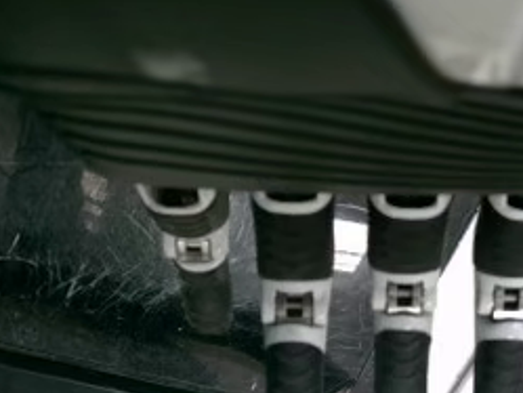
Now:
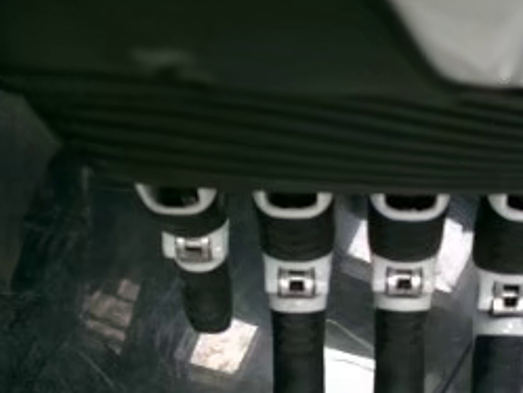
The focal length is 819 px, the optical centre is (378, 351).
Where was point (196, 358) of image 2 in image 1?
hidden
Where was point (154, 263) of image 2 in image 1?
hidden
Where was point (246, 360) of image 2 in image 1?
hidden
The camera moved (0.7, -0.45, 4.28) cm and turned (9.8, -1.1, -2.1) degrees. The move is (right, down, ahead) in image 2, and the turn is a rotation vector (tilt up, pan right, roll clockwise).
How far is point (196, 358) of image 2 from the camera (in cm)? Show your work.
In image 1: hidden, so can't triangulate
Depth ≈ 23.6 cm
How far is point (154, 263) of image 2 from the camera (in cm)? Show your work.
In image 1: hidden, so can't triangulate
Depth ≈ 21.8 cm
